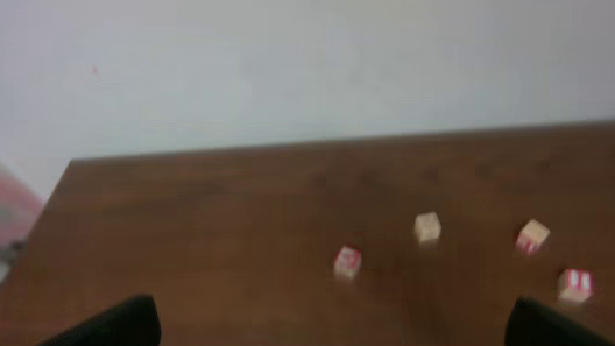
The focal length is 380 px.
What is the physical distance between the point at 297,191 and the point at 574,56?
53.6 centimetres

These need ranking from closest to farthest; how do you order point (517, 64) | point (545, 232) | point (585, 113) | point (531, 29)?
point (545, 232) → point (531, 29) → point (517, 64) → point (585, 113)

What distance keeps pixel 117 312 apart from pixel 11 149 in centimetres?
100.3

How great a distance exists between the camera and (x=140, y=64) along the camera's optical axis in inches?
27.13

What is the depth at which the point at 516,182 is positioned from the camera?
2.051ft

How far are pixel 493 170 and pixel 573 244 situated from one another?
170mm

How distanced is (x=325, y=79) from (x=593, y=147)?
0.50 metres

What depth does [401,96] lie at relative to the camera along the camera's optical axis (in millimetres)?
709

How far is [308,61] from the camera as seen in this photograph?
66.6 cm

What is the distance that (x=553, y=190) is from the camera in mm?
603

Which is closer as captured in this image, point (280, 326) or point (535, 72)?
point (280, 326)

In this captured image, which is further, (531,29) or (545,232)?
(531,29)

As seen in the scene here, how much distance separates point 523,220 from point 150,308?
615 millimetres

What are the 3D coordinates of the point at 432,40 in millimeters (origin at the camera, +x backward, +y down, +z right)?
(-623, -221, 209)

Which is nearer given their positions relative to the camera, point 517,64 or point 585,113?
point 517,64

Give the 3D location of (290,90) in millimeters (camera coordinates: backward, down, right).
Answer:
(-711, -153, -30)

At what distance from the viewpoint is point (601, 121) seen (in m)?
0.69

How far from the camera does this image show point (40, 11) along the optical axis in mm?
626

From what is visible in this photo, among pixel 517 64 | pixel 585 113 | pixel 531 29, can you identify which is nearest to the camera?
pixel 531 29

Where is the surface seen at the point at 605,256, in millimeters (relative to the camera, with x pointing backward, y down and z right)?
(-520, 122, 434)

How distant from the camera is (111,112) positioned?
772mm

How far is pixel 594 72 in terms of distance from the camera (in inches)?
25.54

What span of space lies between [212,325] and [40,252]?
0.36 metres
